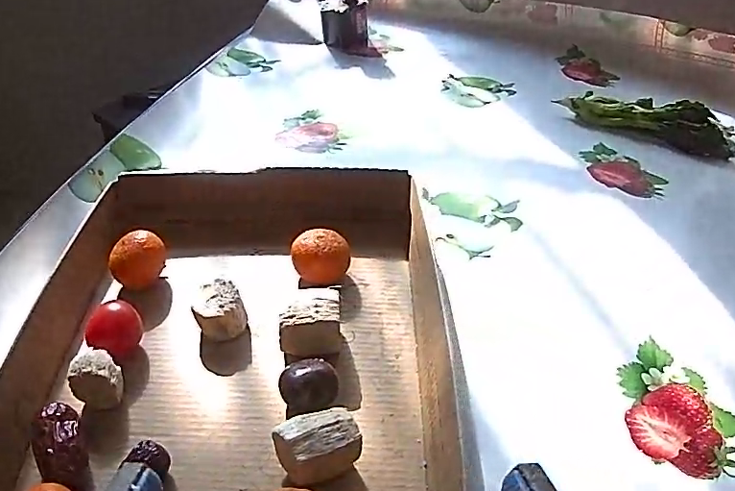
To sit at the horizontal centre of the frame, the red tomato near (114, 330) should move right.
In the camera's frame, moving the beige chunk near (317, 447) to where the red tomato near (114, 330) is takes 105 mm to the left, 45 mm up and 56 mm forward.
